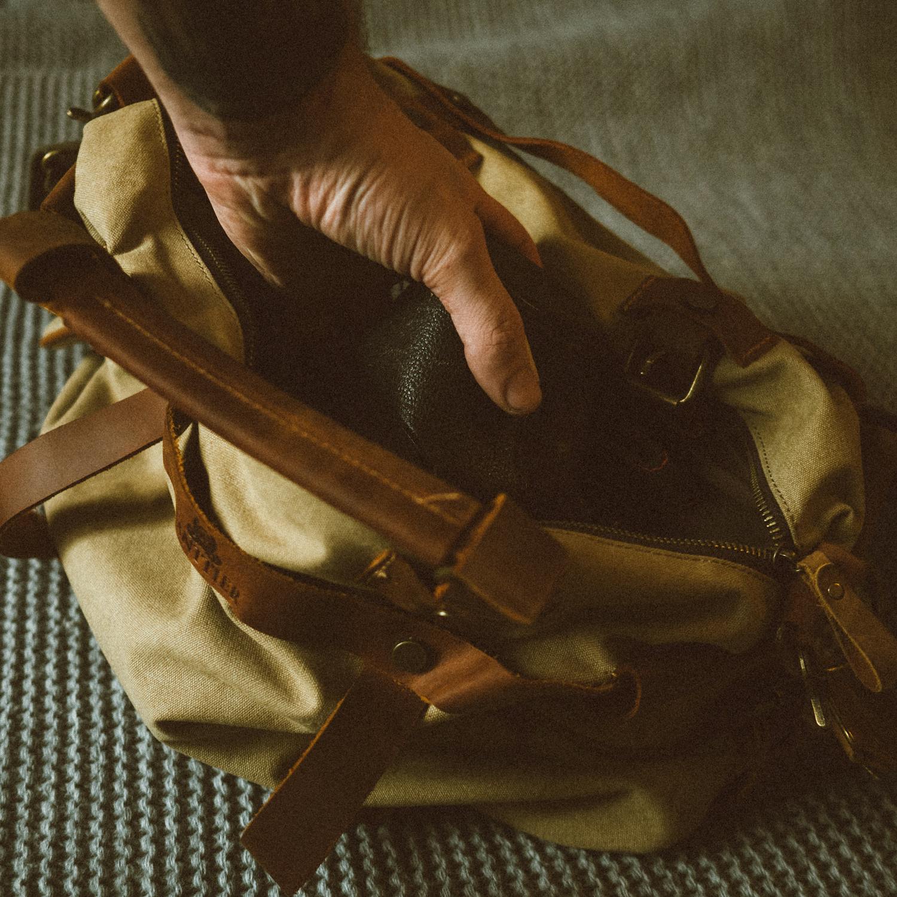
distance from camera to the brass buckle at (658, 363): 45.5 centimetres
